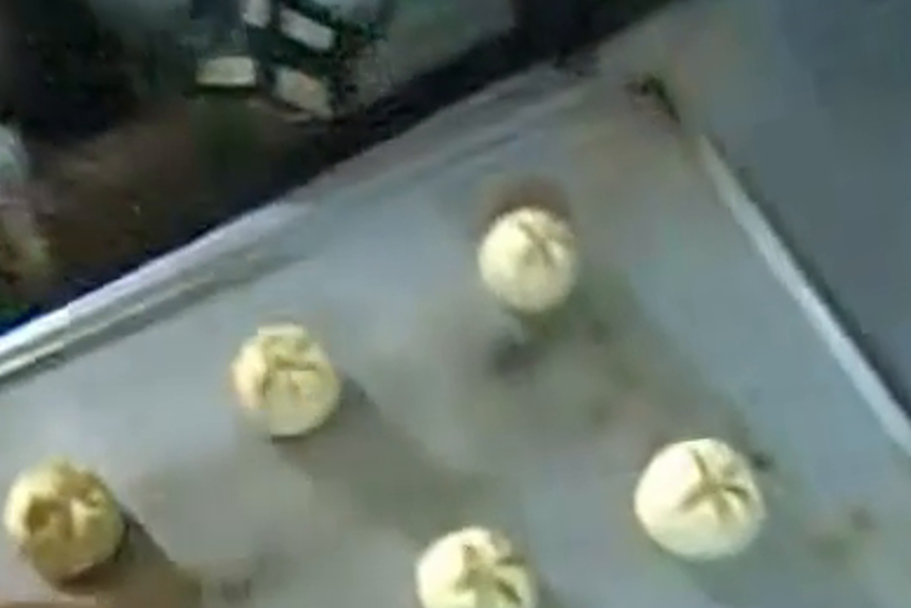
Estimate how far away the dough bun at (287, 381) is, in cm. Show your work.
Edge pixels: (286, 323), (286, 440)
Actual span ≈ 5.8 cm
Span in the image = 440 − 323 = 117 px
Focal length ≈ 1390 px
Depth = focal length × actual span / span in the image = 1390 × 5.8 / 117 = 68.9 cm
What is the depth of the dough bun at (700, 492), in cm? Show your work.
Edge pixels: (632, 501), (767, 501)
Actual span ≈ 6.4 cm
Span in the image = 767 − 632 = 135 px
Depth = focal length × actual span / span in the image = 1390 × 6.4 / 135 = 65.9 cm
